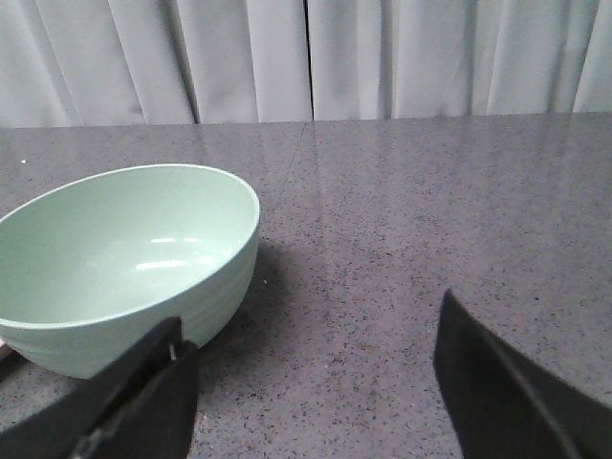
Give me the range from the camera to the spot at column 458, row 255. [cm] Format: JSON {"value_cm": 42.6}
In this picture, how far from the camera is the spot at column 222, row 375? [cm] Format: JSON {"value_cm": 33.3}
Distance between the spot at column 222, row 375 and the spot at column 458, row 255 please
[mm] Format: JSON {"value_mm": 231}
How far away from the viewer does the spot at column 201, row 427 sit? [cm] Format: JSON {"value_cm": 29.9}
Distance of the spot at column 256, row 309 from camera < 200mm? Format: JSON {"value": false}
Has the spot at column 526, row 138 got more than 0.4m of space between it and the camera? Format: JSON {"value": true}
